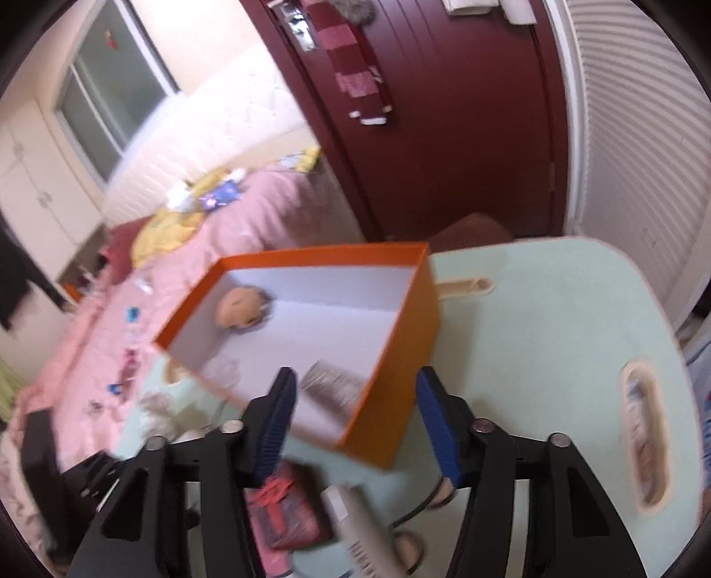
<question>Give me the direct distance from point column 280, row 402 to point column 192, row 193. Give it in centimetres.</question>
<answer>104.9 cm.</answer>
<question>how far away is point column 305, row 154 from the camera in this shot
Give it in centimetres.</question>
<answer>79.6 cm.</answer>
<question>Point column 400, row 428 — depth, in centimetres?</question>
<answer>15.2 cm.</answer>
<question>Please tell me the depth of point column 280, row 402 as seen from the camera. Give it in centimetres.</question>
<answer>9.1 cm.</answer>
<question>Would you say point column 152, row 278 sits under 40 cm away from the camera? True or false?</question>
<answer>False.</answer>
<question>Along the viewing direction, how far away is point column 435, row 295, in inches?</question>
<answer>7.4 in.</answer>
